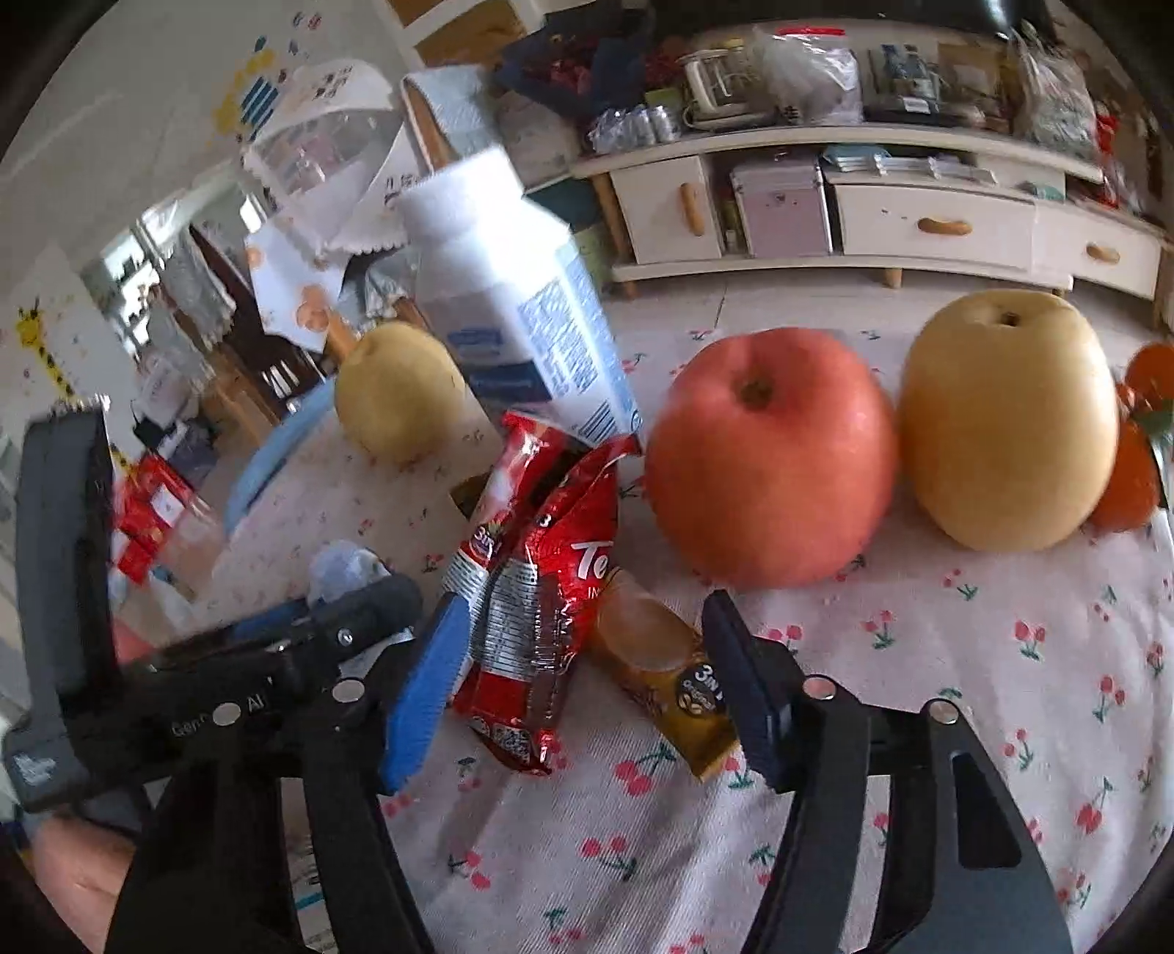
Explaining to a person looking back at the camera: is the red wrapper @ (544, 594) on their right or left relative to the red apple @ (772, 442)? right
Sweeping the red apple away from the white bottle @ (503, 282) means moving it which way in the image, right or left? right
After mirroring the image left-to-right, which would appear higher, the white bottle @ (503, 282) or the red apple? the white bottle
